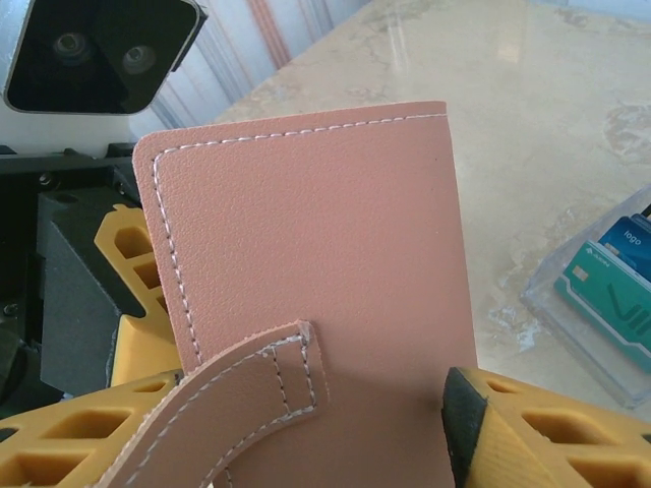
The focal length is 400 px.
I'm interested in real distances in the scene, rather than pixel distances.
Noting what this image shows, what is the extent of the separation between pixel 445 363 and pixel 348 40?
0.654m

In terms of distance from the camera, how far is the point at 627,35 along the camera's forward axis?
1.526ft

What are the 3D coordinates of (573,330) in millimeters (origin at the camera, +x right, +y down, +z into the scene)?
(195, 70, 310)

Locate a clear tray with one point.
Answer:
(544, 305)

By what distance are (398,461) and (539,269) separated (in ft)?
0.999

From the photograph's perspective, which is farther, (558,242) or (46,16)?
(558,242)

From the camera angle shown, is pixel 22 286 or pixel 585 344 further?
pixel 585 344

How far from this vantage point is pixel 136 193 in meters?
0.126

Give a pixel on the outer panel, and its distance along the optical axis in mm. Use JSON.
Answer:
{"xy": [326, 234], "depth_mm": 82}

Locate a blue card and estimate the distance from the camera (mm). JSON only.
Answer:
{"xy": [633, 247], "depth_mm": 281}

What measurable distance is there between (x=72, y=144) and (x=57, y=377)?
0.241 ft

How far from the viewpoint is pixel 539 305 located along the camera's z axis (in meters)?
0.328

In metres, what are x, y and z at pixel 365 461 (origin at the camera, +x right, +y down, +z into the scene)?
(0.009, 0.048, 0.088)

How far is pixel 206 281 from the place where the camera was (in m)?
0.074

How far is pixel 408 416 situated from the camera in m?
0.092

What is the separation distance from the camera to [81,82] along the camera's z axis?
110 millimetres

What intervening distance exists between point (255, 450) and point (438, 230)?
0.202 ft

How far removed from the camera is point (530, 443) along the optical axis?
0.196 ft

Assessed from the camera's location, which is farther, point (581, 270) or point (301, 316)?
point (581, 270)

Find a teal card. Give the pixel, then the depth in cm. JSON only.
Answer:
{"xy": [599, 300], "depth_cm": 29.2}

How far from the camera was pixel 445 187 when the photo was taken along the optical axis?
0.094 metres
